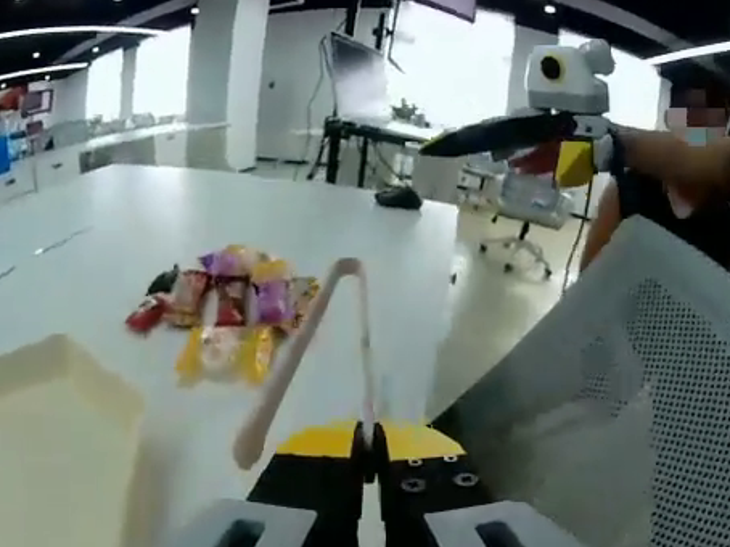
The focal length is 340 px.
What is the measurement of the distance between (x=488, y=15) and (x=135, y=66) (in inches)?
213.96

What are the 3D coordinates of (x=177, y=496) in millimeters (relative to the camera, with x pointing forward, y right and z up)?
(135, -103, -122)

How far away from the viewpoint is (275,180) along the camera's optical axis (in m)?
0.752

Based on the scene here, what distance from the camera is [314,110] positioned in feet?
13.848

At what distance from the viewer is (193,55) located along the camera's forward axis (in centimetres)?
335.9

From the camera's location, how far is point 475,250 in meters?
2.576

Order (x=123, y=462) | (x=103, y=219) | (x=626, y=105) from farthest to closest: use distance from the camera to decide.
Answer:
(x=626, y=105)
(x=103, y=219)
(x=123, y=462)

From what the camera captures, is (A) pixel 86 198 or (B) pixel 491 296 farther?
(B) pixel 491 296

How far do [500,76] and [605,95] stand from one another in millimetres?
4298

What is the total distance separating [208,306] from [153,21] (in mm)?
6224

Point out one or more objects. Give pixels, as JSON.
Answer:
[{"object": "cream hexagonal container", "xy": [29, 467]}, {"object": "white table", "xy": [50, 246]}, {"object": "white mesh chair", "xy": [642, 398]}]

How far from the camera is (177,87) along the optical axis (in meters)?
3.968

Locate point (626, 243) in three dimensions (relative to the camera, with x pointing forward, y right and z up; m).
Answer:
(0.193, 0.190, 0.022)

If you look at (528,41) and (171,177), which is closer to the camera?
(171,177)

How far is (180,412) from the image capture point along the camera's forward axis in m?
0.188

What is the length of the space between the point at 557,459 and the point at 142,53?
645.0cm

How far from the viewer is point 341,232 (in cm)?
49.5

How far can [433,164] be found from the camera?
2.402 m
